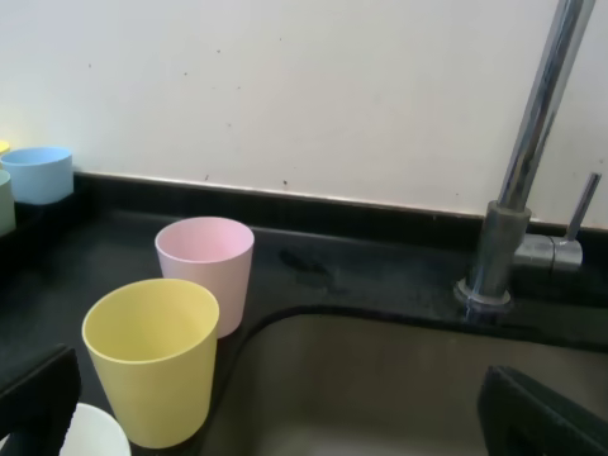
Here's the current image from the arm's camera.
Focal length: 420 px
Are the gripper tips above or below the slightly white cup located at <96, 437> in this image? Above
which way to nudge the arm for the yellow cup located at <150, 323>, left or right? Left
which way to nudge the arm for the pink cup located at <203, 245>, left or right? Left
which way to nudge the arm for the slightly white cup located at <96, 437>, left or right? Left
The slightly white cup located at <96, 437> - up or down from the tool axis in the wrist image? Down
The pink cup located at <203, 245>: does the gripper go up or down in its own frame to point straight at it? Down
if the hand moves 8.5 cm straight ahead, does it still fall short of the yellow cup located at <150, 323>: Yes
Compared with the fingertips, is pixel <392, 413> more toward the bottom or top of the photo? Bottom
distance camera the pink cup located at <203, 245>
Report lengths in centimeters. Around 35.7 cm
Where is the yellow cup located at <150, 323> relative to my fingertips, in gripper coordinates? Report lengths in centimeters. Left: 8.9 cm; down: 11.0 cm; forward: 13.8 cm
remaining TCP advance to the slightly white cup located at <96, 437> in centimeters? Around 8.8 cm
